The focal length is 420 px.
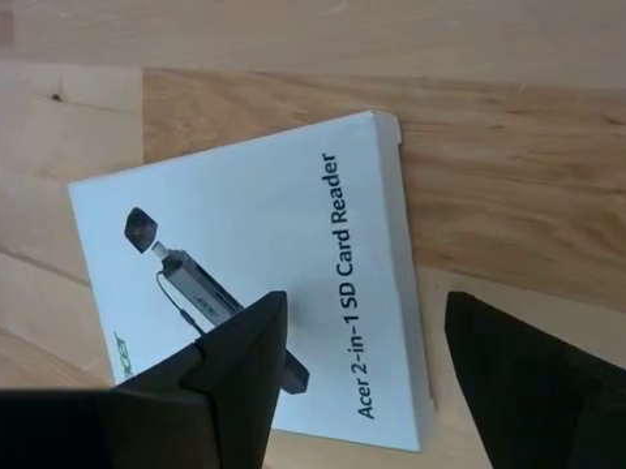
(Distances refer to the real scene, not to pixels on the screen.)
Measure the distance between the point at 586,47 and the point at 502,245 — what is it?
45mm

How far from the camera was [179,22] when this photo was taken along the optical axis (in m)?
0.133

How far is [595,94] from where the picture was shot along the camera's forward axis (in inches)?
3.31

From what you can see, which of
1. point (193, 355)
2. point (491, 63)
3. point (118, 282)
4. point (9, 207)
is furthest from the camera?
point (9, 207)

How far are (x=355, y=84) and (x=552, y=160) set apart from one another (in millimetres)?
51

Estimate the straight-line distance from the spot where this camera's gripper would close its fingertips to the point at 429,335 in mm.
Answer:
18

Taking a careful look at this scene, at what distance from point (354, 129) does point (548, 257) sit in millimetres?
54

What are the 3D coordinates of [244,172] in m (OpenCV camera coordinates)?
(-0.019, -0.017, 0.119)

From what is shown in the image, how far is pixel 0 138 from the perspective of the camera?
0.195 m

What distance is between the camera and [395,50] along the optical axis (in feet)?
0.335

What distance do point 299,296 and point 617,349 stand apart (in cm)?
7.7

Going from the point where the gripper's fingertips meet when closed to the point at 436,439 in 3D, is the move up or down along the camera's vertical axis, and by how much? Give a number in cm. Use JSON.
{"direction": "down", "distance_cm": 3.8}

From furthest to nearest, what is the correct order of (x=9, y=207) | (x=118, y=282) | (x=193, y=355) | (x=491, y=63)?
(x=9, y=207), (x=118, y=282), (x=491, y=63), (x=193, y=355)

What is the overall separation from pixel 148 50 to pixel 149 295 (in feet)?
0.269

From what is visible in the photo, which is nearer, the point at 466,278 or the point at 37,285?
the point at 466,278

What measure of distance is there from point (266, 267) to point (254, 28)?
68 millimetres

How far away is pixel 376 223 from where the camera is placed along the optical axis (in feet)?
0.337

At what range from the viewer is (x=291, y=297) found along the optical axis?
4.69 inches

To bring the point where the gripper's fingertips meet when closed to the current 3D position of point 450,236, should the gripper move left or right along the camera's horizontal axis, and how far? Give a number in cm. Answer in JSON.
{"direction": "right", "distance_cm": 1.9}

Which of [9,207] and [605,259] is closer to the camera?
[605,259]

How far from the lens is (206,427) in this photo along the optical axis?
57 millimetres

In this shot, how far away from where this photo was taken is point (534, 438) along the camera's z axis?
0.067 meters

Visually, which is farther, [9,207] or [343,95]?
[9,207]

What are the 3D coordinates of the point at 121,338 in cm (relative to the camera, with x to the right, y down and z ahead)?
(-7.2, 3.9, 16.1)

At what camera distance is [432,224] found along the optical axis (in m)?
0.106

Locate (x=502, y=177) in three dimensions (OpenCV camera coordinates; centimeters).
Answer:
(4.4, -1.3, 9.6)

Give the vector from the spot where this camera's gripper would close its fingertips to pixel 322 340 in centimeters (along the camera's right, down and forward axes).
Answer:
(-1.2, 0.9, 0.8)
